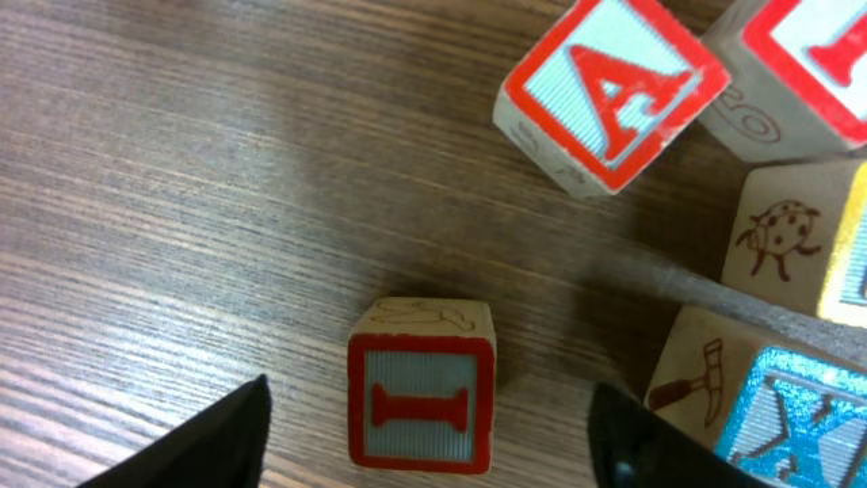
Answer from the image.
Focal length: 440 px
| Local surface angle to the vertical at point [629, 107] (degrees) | 88 |
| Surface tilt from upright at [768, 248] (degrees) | 0 |
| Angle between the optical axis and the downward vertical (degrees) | 8 |
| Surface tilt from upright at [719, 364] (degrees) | 1 |
